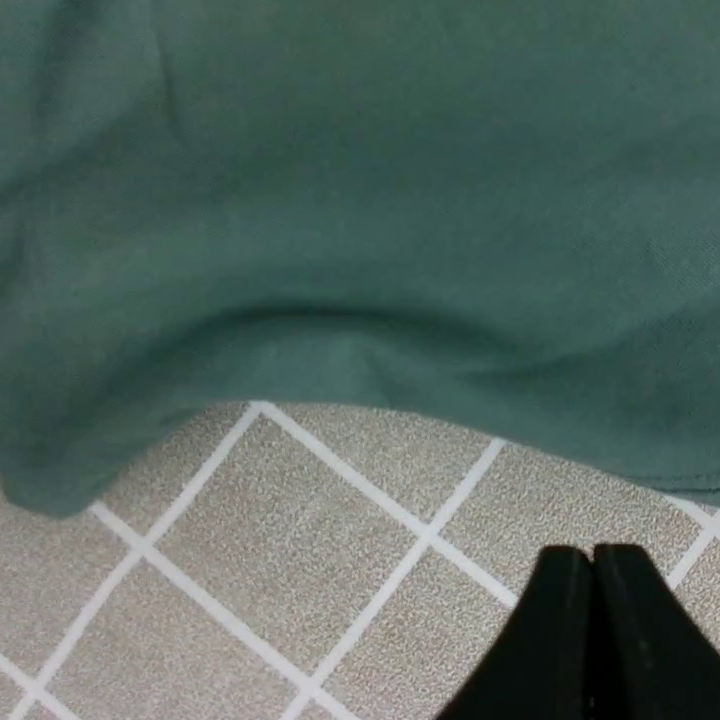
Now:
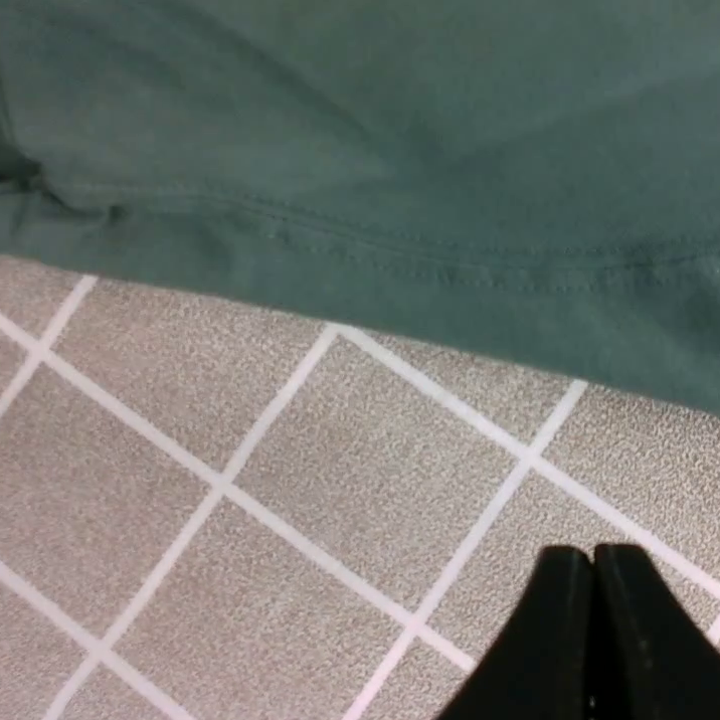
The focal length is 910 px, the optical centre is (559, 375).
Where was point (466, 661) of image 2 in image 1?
[472, 569]
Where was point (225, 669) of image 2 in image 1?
[255, 567]
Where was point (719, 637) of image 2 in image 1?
[698, 556]
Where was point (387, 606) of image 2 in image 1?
[404, 518]
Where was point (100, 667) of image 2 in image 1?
[140, 561]
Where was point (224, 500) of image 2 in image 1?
[261, 417]
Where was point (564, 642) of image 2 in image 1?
on the gripper
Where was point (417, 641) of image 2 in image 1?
[430, 549]
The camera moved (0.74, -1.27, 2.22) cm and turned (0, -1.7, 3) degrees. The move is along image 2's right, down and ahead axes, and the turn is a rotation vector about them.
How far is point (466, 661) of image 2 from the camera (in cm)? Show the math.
Same point in image 1: (472, 569)
Lens distortion: small
Without the rotation = (472, 569) rotated by (0, 1.7, -3) degrees = (509, 572)
Shift in y = 572 - 661 = -89 px
Pixels from centre = 572 - 375 = 197 px
Depth = (focal length × move down - pixels from centre × move ahead) / shift = (910 × (-1.27) - 197 × 2.22) / (-89) = (-1155.7 - 437.34) / (-89) = -1593.04 / (-89) = 17.9 cm
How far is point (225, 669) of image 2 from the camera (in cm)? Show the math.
Same point in image 1: (255, 567)
Lens distortion: small
Without the rotation = (255, 567) rotated by (0, 1.7, -3) degrees = (295, 580)
Shift in y = 580 - 669 = -89 px
Pixels from centre = 580 - 375 = 205 px
Depth = (focal length × move down - pixels from centre × move ahead) / shift = (910 × (-1.27) - 205 × 2.22) / (-89) = (-1155.7 - 455.1) / (-89) = -1610.8 / (-89) = 18.1 cm
